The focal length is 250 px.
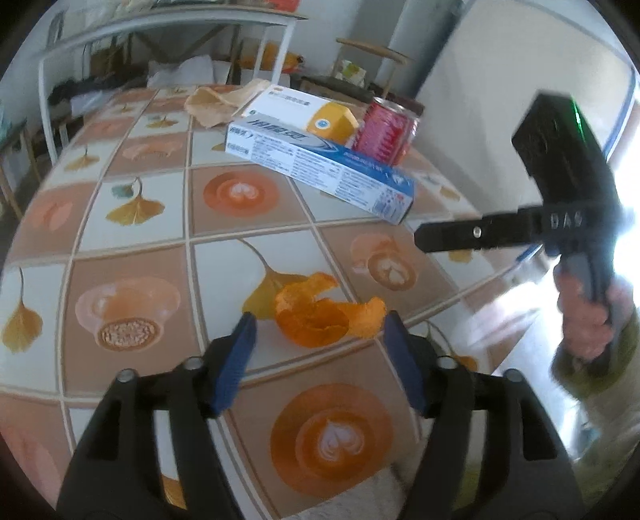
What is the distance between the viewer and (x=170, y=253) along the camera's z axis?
143 mm

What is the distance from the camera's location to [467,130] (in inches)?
54.78

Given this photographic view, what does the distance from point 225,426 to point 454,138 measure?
2.005 m

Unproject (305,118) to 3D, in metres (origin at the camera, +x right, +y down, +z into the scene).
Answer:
(-0.019, -0.162, 0.256)

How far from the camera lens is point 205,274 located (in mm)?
143

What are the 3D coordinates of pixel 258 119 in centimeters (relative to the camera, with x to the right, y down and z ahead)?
(-7.2, -15.5, 24.1)

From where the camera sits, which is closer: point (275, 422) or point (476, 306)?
point (275, 422)

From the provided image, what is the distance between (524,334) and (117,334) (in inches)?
13.86

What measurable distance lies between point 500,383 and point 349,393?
0.082 metres

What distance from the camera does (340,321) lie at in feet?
0.404

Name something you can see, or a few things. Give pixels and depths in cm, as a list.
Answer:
- orange peel (320, 316): 12.3 cm
- white-and-yellow box (299, 112): 25.8 cm
- table (131, 240): 13.8 cm

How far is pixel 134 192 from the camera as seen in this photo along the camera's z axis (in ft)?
0.548

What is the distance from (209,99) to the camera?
0.303 metres

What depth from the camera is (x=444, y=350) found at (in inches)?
5.96

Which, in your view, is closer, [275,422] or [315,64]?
[275,422]

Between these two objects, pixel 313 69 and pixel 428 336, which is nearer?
pixel 428 336

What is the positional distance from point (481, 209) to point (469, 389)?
1.781m

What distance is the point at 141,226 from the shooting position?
0.488 feet
